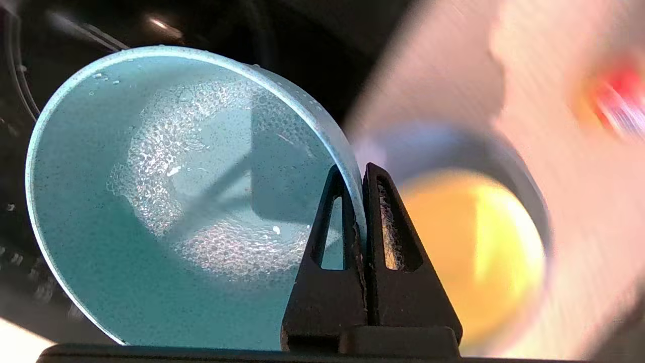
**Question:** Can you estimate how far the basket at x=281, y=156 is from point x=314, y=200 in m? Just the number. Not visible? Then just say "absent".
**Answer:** absent

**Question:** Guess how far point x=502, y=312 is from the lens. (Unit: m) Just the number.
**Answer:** 0.273

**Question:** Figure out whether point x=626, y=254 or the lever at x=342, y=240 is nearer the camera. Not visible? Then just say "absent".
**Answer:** absent

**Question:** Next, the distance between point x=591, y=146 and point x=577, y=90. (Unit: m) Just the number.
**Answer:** 0.046

